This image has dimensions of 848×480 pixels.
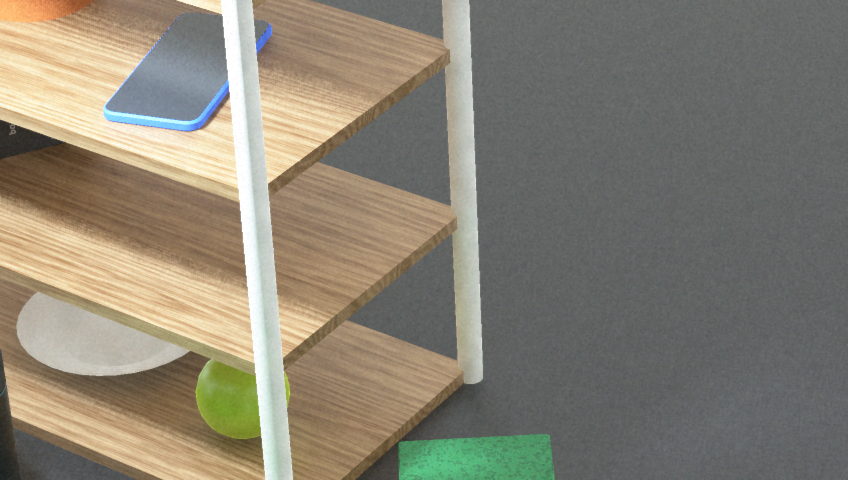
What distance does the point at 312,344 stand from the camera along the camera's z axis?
198.3 centimetres

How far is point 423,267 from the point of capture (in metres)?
2.33

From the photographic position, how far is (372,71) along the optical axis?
6.569ft

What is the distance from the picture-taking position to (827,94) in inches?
100.31

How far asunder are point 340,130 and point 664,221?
1.707 feet

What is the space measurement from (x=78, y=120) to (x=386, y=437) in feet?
1.17

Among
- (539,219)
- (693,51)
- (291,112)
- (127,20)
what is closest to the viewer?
(291,112)

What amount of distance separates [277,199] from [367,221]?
7.9cm

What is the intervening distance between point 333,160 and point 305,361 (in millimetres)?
330

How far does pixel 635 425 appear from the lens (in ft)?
6.99

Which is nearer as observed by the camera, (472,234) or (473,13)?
(472,234)

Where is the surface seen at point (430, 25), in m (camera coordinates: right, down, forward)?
(0.006, -0.210, 2.694)

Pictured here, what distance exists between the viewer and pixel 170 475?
2.08 m

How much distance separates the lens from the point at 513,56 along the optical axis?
8.642ft

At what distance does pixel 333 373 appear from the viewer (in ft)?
7.18

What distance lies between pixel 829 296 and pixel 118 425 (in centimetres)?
59.4

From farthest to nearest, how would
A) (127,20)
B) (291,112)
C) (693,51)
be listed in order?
(693,51)
(127,20)
(291,112)

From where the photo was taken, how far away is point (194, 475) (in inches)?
82.02

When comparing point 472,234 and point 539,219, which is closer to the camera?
point 472,234

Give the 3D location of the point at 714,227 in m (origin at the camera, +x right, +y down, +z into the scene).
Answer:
(0.249, -0.011, 2.365)

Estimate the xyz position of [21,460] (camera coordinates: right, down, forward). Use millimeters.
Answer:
(-311, 170, 2127)

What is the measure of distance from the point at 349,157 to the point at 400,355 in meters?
0.33

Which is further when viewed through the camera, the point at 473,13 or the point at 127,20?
the point at 473,13
